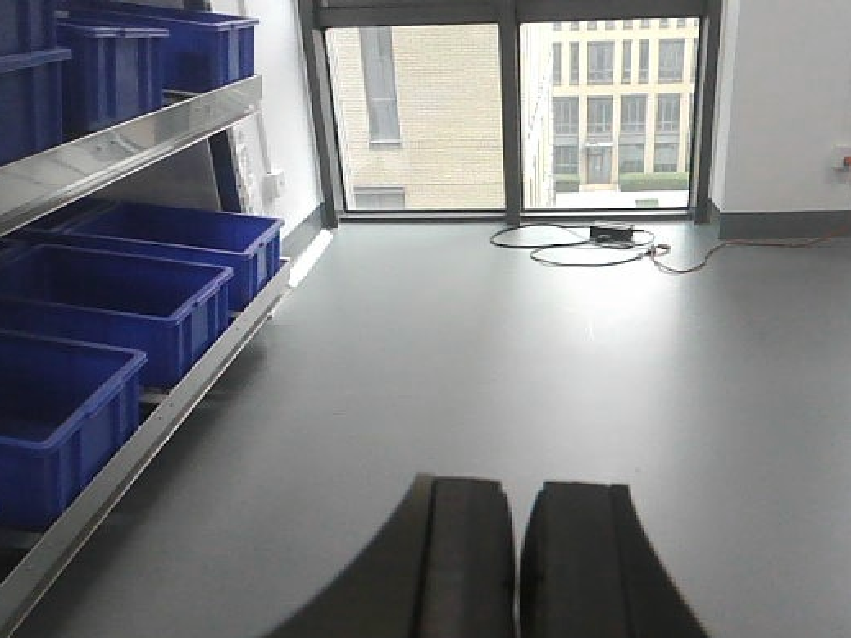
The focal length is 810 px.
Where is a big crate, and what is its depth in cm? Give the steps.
Location: (27, 81)
Edges: (31, 54), (31, 153)
Size in the image = 153 - 54 = 99 px
Actual size ≈ 15.1 cm
Distance = focal length × actual size / size in the image = 810 × 15.1 / 99 = 123.5 cm
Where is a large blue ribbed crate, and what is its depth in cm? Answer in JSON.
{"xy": [63, 394], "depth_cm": 152.7}
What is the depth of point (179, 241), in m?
2.321
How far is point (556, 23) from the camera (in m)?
3.379
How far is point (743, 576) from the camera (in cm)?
145.1
